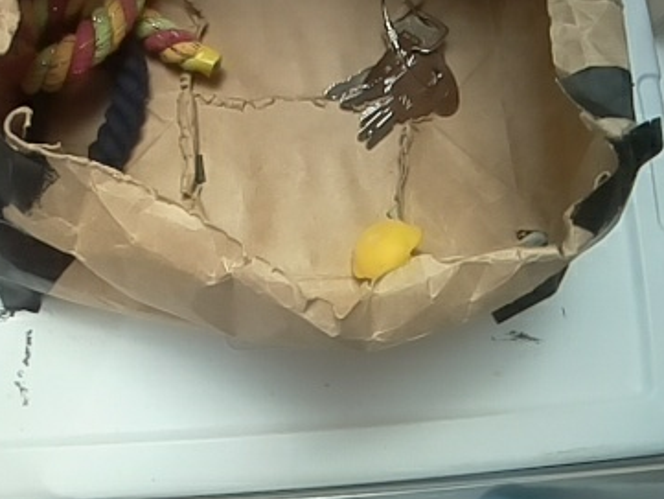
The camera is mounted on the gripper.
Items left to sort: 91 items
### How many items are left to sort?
91 items

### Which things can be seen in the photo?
The photo shows a brown paper container with black tape, a multicoloured rope, a dark blue rope, a shiny dark bunch resembling keys, a yellow lemon-shaped object and a small grey object on a pale surface.

### Need depth of point [173, 234] from the camera. Use metres. Format: JSON
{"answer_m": 0.166}

### From where this photo was taken, how far away is the keys @ [398, 78]? Use metres. Format: JSON
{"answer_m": 0.318}

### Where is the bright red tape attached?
The tape is not bright red but black, and it is attached to the outer edges of the paper container.

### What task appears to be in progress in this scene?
The task appears to involve picking items from, or placing them into, an open brown paper container.

### Let me know whether the spot @ [387, 249] is farther from the camera than 0.5 m. Format: JSON
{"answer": false}

